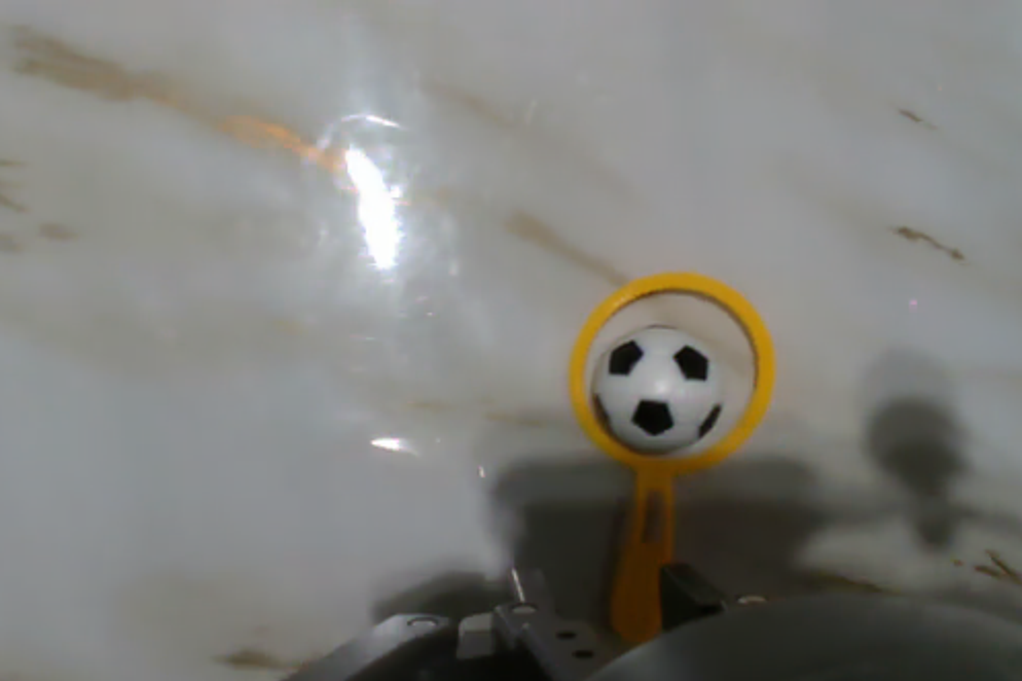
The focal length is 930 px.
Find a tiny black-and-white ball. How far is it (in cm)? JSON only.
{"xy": [659, 383], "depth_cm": 24.4}
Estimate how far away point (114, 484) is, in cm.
27.7
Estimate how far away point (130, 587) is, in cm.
27.9
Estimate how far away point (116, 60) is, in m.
0.27
